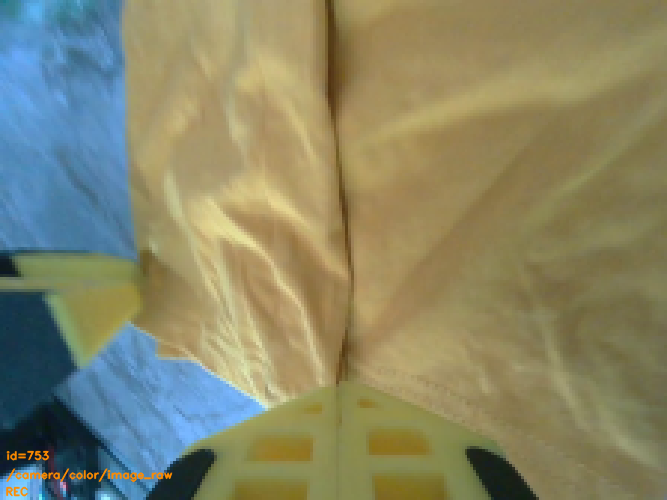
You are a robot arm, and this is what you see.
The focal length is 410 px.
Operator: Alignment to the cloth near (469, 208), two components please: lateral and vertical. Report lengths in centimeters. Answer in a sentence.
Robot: To aim the arm at the cloth near (469, 208), jog it 4 cm to the right and 3 cm up.
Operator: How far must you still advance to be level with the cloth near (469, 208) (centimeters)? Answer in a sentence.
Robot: Counting only the direction the gripper points, the cloth near (469, 208) is ahead of the jaw tips by 4 cm.
